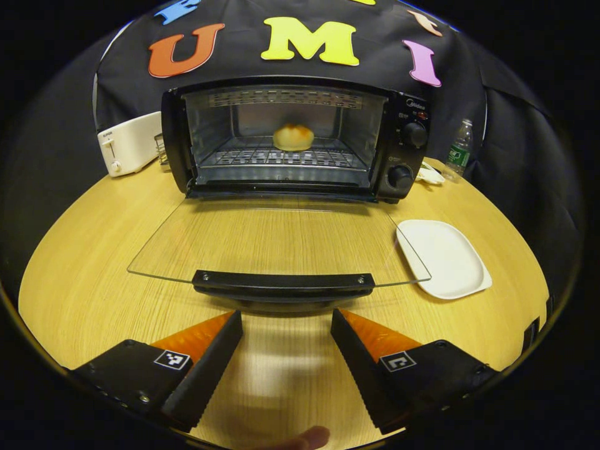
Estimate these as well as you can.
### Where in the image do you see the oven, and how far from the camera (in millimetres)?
(393, 150), 204 millimetres

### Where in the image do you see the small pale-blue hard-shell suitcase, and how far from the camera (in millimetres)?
I can't answer that: there isn't a small pale-blue hard-shell suitcase in the photo.

